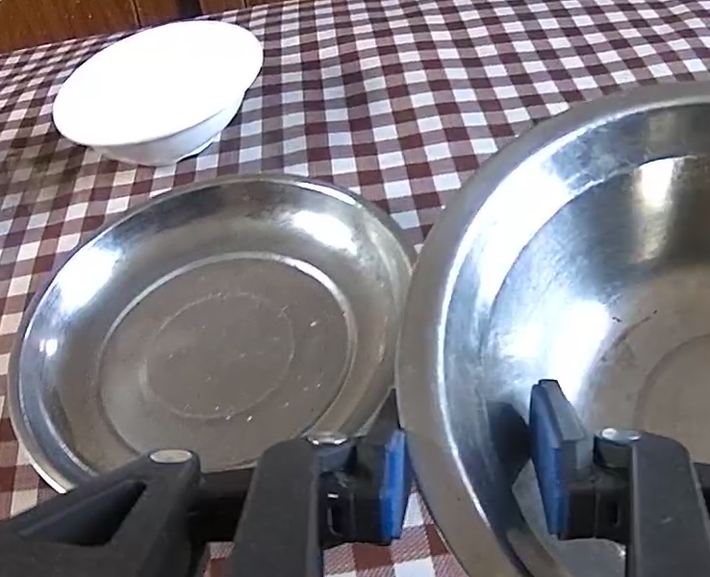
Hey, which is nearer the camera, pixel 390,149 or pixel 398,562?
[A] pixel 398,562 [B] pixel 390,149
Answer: [A]
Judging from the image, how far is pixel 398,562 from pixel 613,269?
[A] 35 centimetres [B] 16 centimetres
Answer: [B]
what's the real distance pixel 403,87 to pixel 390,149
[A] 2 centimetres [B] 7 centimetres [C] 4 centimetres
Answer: [B]
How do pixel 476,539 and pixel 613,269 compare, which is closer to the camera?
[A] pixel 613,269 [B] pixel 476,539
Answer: [B]
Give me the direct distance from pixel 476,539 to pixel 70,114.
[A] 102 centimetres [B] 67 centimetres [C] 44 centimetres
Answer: [C]
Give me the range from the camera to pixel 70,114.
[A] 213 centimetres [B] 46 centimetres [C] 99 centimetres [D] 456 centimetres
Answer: [B]
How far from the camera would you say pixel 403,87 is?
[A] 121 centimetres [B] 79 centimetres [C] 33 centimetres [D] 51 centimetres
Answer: [D]
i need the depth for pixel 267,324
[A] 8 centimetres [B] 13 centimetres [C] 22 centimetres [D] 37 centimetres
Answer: [D]
